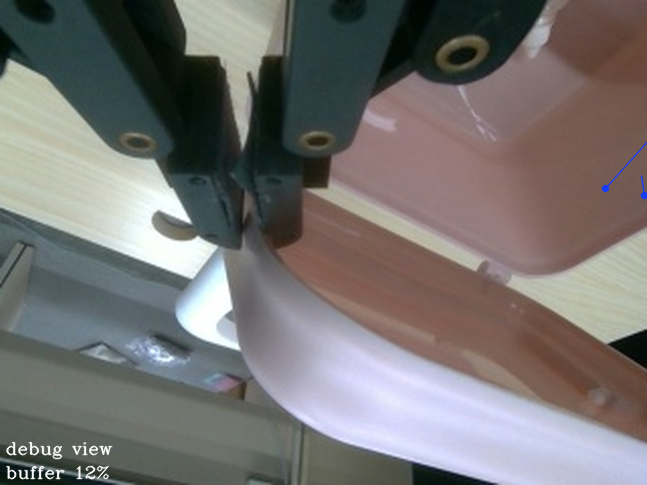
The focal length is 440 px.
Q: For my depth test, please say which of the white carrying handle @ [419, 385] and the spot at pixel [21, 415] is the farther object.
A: the spot at pixel [21, 415]
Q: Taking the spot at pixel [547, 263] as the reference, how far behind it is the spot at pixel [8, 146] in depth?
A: around 9.4 centimetres
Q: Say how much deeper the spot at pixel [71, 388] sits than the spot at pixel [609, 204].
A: around 105.1 centimetres
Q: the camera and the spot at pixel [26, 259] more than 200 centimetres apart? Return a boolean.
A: false
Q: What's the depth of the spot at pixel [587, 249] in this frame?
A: around 26.5 centimetres
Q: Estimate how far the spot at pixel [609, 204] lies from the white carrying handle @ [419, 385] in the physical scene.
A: around 23.7 centimetres
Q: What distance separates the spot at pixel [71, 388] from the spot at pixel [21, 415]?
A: around 14.9 centimetres
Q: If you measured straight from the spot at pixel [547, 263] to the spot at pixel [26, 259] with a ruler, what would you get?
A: around 167.6 centimetres
